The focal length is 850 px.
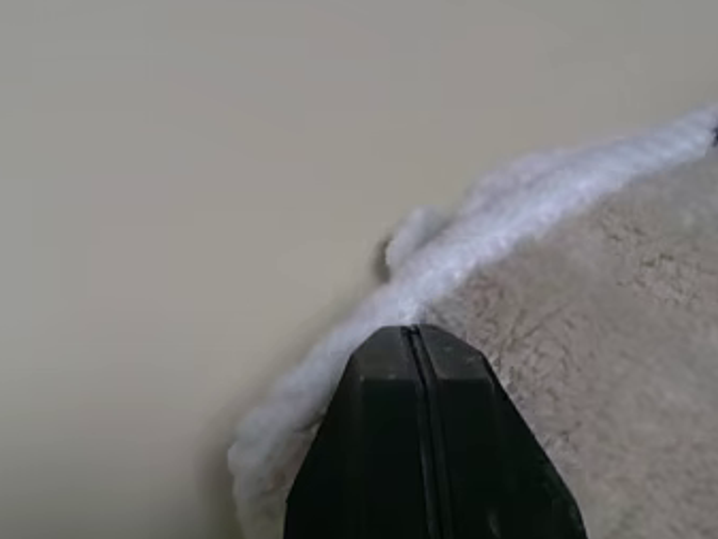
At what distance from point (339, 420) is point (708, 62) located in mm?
229

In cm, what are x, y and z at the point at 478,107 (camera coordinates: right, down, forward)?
(3.3, -4.5, 23.9)

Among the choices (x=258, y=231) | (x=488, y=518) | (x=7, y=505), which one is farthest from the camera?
(x=258, y=231)

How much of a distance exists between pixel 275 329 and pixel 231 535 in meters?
0.05

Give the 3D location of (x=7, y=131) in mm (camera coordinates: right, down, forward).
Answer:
(-84, -33, 199)

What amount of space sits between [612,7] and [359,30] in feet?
0.32

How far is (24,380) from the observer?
15.8cm

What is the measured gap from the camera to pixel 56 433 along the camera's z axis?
15.3 cm

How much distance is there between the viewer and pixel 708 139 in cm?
18.6

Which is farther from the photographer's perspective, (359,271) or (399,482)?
(359,271)

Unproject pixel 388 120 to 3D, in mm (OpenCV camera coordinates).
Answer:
(8, -40, 228)

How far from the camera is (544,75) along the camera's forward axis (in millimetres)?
255

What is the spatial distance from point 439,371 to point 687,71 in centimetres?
20.7

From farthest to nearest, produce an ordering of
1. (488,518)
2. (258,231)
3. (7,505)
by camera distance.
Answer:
1. (258,231)
2. (7,505)
3. (488,518)

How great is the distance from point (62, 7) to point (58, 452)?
13.8 centimetres

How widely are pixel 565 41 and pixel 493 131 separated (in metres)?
0.06

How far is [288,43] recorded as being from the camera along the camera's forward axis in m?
0.24

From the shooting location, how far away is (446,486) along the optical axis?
8.4cm

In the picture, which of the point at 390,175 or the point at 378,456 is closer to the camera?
the point at 378,456

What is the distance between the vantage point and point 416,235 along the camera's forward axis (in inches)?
7.73

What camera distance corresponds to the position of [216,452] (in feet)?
0.51

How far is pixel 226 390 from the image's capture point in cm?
16.5
